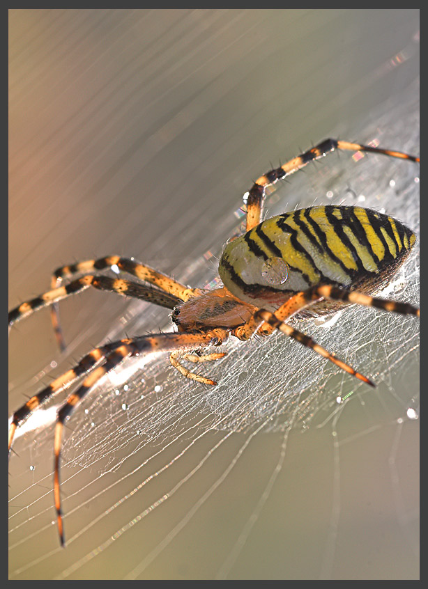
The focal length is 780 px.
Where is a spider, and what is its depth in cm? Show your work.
Location: (248, 289)
Endpoints: (11, 420), (418, 161)
Apparent span = sqrt((418 - 11)^2 + (420 - 161)^2) = 482 px
Actual span: about 2.6 cm
Distance from the camera = focal length * actual span / apparent span = 780 * 2.6 / 482 = 4.2 cm
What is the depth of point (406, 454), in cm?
5.1
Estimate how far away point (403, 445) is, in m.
0.05
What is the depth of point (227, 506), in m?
0.05
